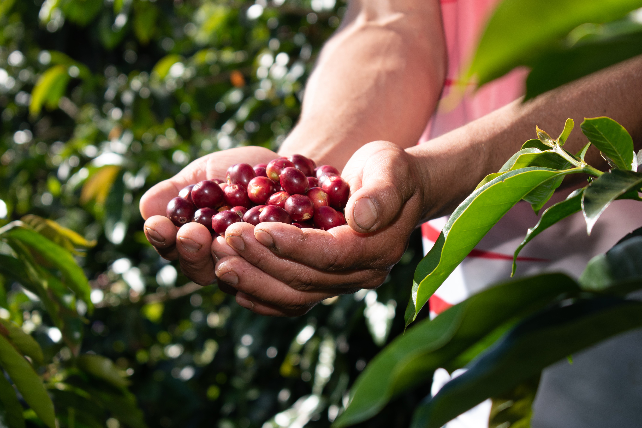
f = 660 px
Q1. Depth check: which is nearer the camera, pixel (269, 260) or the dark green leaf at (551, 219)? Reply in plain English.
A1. Out of pixel (269, 260) and the dark green leaf at (551, 219), closest to the camera is the dark green leaf at (551, 219).

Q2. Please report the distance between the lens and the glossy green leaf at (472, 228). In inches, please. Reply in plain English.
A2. The distance between the lens and the glossy green leaf at (472, 228) is 14.7 in.

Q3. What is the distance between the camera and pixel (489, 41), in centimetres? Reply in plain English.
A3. Pixel (489, 41) is at a depth of 23.4 cm.

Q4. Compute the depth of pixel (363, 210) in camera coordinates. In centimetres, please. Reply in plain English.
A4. Pixel (363, 210) lies at roughly 50.2 cm from the camera.

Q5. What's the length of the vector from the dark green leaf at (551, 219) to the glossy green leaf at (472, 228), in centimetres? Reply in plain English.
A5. The dark green leaf at (551, 219) and the glossy green leaf at (472, 228) sit about 4.3 cm from each other.

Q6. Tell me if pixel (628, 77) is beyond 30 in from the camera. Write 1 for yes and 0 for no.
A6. 0

